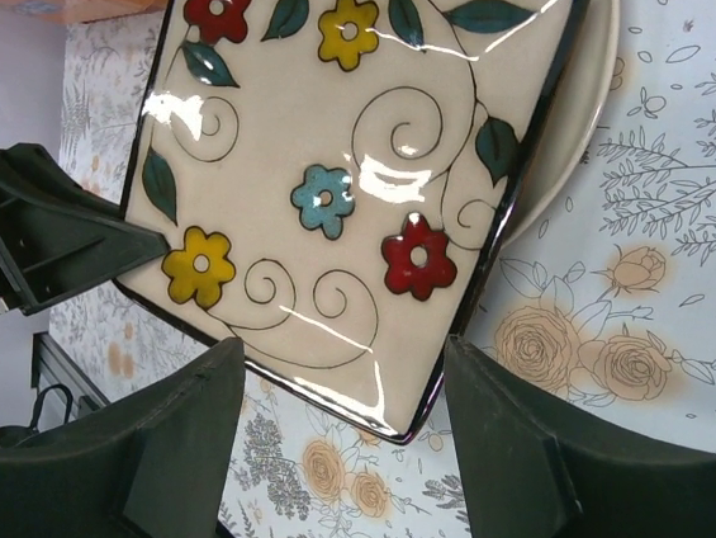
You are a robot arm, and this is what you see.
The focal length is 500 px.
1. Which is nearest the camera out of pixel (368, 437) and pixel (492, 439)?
Pixel (492, 439)
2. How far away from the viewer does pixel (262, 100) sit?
26 centimeters
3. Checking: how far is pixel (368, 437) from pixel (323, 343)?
9 centimeters
